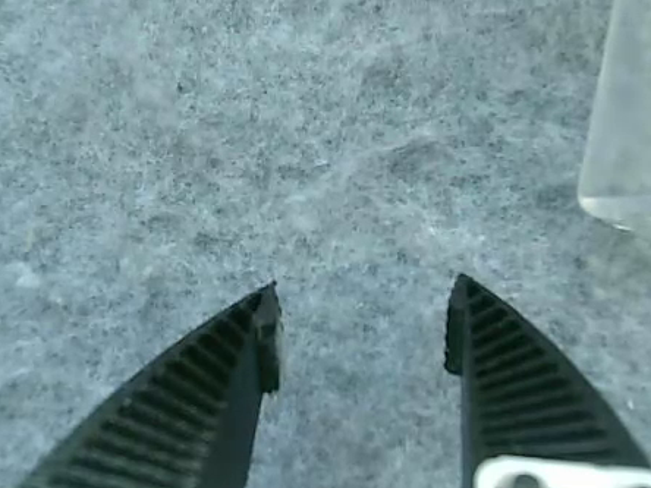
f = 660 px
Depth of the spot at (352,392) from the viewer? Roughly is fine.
0.14 m
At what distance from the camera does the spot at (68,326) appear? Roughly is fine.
0.15 m
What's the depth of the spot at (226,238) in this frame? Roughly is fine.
0.14 m
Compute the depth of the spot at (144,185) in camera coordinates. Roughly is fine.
0.14 m
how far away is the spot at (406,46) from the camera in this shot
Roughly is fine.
0.14 m
